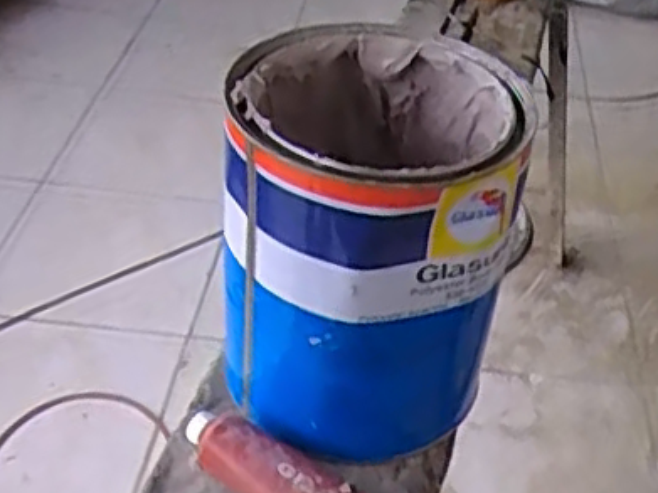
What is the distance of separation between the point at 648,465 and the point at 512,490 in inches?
7.03

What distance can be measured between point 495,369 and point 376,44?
2.627ft

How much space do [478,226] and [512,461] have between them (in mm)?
779

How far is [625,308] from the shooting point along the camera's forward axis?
141.7cm

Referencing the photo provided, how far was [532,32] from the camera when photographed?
108.6 cm

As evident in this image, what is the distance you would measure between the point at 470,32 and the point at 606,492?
571 millimetres

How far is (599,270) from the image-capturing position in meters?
1.48

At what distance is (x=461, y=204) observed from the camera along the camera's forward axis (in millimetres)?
469

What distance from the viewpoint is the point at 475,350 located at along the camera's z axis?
0.58 metres

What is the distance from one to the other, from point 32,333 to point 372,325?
95.5cm

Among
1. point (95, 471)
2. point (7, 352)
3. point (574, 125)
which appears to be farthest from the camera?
point (574, 125)

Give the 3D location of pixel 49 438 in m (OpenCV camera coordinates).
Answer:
(-0.333, 0.229, 1.196)

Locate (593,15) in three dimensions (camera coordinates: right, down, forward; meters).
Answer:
(0.635, -0.555, 2.274)

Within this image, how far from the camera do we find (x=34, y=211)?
156.6 cm

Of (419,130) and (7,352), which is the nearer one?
(419,130)

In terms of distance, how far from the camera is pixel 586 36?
7.302 feet

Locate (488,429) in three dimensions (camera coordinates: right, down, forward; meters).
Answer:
(0.204, 0.234, 1.225)

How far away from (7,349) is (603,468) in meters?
0.79

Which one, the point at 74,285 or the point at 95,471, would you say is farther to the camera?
the point at 74,285

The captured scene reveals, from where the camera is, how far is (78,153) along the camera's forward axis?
1.73m

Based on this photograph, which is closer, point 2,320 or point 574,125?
point 2,320

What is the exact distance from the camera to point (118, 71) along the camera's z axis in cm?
201.8

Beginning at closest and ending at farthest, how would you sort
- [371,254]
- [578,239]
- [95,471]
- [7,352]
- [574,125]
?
[371,254], [95,471], [7,352], [578,239], [574,125]
